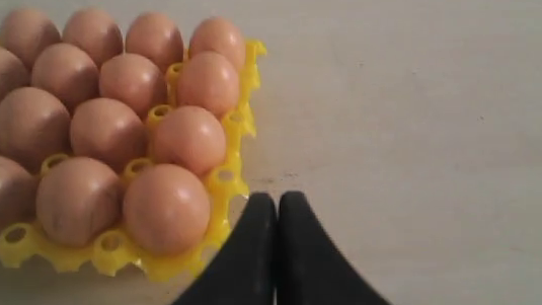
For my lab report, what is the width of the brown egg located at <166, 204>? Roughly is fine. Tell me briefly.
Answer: Somewhere near 44 millimetres.
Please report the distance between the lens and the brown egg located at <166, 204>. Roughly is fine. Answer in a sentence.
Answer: The depth is 250 millimetres.
